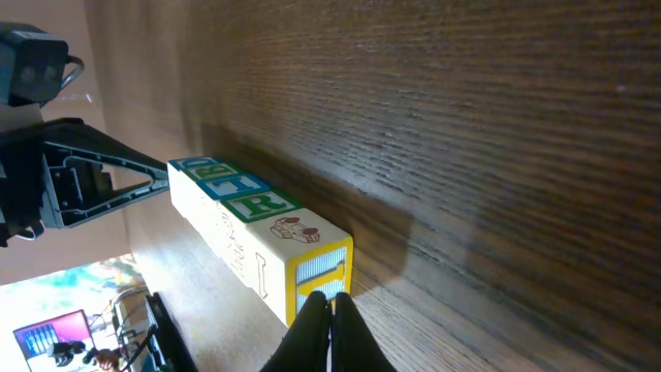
- the surface at (261, 45) depth from viewpoint: 157 millimetres.
- the surface at (354, 231) depth from viewpoint: 126 millimetres.
- the surface at (109, 51) depth from viewpoint: 545 millimetres.
- the surface at (255, 277) depth from viewpoint: 130 millimetres.
- the surface at (70, 307) depth from viewpoint: 2104 millimetres.
- the surface at (27, 159) depth from viewpoint: 209 millimetres.
- distance from camera to the surface at (488, 156): 81 millimetres.
- spatial distance the surface at (27, 159) to the surface at (354, 231): 218 millimetres.
